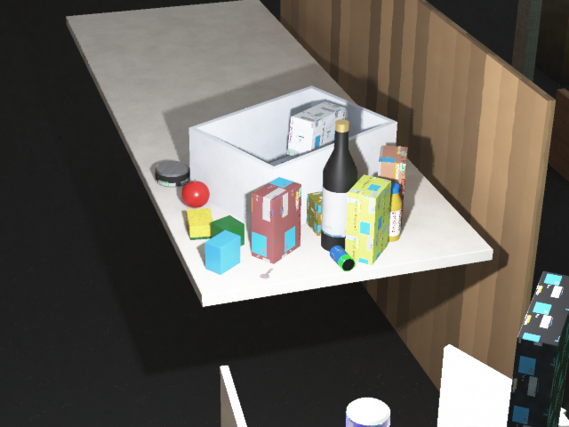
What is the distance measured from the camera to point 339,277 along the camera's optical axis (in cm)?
263.6

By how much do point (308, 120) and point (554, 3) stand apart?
9.096ft

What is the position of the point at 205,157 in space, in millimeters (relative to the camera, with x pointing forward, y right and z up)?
(2869, -186, 131)

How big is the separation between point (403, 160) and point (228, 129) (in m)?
0.459

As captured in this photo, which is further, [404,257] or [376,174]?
[376,174]

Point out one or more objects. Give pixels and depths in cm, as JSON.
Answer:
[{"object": "battery", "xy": [341, 258], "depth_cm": 263.1}, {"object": "box", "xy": [314, 128], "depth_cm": 286.8}]

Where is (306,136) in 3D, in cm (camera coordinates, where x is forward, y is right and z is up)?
(288.2, 5.2, 18.2)

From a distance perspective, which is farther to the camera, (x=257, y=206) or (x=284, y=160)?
(x=284, y=160)

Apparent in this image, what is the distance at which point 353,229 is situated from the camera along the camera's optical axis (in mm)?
2643

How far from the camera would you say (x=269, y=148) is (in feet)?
10.103

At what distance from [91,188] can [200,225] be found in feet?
5.851

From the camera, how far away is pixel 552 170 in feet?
15.153

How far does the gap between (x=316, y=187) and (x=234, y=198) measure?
0.194m

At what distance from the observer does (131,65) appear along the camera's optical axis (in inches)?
145.27

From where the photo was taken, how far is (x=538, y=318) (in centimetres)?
173.9

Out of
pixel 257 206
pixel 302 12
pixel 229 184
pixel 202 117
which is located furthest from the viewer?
pixel 302 12

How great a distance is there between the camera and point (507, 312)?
290.5 centimetres

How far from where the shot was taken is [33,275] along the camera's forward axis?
12.804ft
